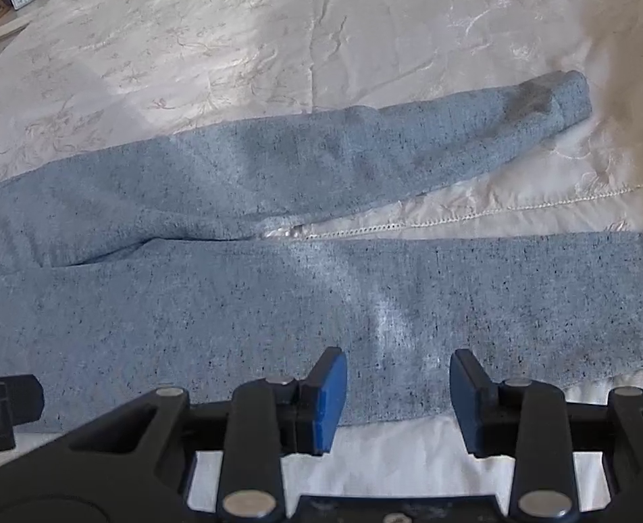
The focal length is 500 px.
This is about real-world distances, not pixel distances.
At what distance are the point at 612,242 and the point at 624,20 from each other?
1.375 feet

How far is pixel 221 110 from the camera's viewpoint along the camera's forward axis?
25.53 inches

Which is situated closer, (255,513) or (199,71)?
(255,513)

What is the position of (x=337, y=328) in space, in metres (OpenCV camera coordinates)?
(0.013, 0.055, 0.416)

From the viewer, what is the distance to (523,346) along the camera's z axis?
0.37m

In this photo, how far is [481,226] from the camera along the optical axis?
457 millimetres

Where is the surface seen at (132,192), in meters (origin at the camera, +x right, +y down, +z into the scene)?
(-0.233, -0.081, 0.578)

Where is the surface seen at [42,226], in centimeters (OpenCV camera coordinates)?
(-34.6, -3.8, 54.4)

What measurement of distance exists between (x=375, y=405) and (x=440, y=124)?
341 mm

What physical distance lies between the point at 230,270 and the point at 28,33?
3.905 feet

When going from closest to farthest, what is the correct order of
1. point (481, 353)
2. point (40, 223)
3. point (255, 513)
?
1. point (255, 513)
2. point (481, 353)
3. point (40, 223)

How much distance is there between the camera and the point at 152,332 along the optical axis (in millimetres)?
439

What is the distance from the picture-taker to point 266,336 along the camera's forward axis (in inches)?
16.56

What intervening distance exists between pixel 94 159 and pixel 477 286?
0.52m

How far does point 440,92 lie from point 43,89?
0.75 m

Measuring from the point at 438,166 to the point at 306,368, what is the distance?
0.843 ft

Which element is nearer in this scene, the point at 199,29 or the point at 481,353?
the point at 481,353

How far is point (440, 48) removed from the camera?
66.2 cm

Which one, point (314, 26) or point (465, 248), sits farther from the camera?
point (314, 26)

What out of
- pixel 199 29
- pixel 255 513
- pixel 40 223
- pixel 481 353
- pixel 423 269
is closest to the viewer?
pixel 255 513

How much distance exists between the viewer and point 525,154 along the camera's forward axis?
50.6 centimetres

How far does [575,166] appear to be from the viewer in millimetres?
478

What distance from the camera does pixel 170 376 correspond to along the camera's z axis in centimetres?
41.0
